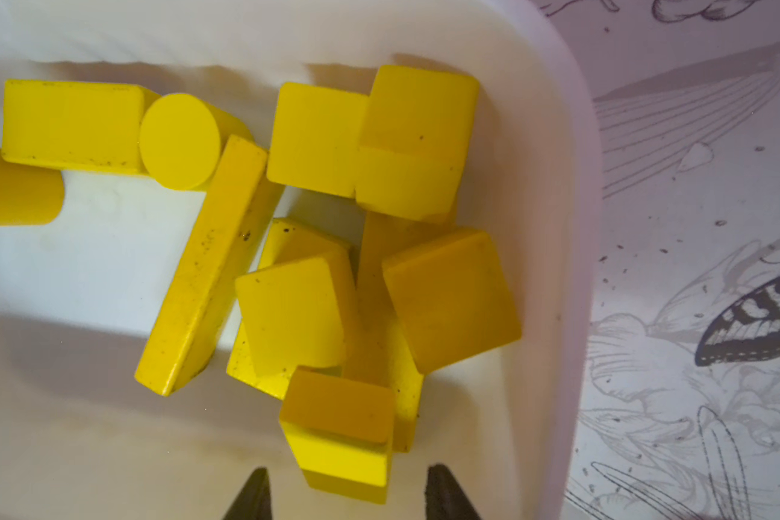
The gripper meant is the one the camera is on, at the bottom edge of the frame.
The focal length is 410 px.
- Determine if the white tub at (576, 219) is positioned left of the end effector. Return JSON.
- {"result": false}
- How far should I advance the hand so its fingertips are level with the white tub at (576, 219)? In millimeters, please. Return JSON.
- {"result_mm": 19}
